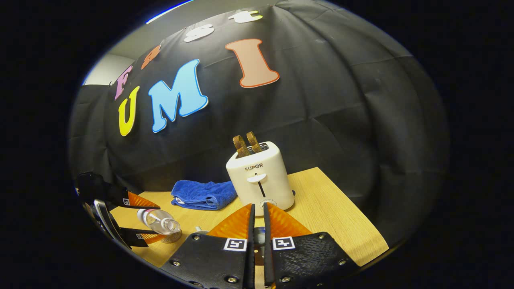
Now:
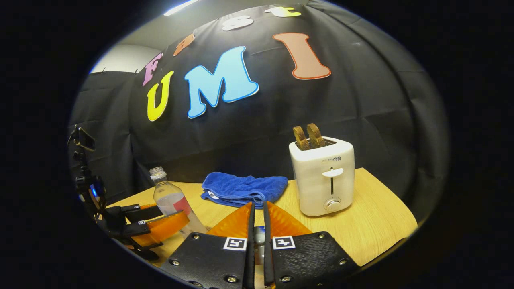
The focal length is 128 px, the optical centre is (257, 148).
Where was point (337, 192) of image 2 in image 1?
[269, 195]
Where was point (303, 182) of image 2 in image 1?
[238, 187]
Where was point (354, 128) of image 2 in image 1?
[303, 129]
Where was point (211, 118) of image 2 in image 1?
[172, 131]
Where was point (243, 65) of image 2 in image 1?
[196, 79]
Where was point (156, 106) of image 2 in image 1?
[126, 121]
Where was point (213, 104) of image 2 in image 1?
[172, 119]
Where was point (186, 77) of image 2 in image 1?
[150, 92]
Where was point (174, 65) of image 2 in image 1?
[141, 79]
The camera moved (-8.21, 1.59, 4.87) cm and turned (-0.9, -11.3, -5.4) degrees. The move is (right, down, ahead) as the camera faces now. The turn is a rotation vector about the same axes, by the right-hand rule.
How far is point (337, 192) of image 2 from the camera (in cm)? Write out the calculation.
In image 1: (269, 195)
Lens distortion: too large to triangulate
Estimated depth ~ 18.8 cm
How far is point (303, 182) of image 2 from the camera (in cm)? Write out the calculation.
In image 1: (238, 187)
Lens distortion: too large to triangulate
Estimated depth ~ 21.1 cm
